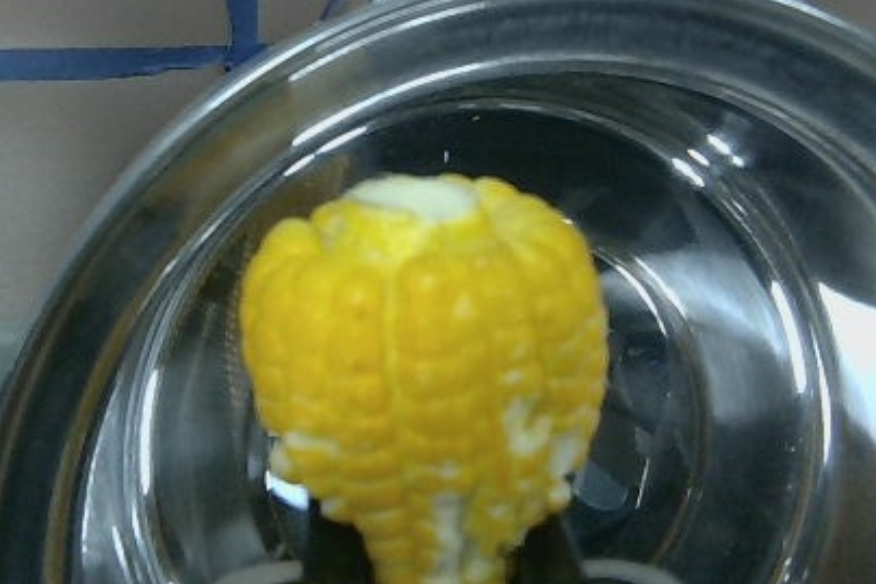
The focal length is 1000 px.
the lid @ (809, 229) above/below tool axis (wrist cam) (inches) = 1.3 up
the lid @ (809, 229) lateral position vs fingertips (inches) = 3.7 right
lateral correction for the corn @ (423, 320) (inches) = 0.1 left
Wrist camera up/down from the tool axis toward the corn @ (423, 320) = up
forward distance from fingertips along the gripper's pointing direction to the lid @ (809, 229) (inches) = 3.0
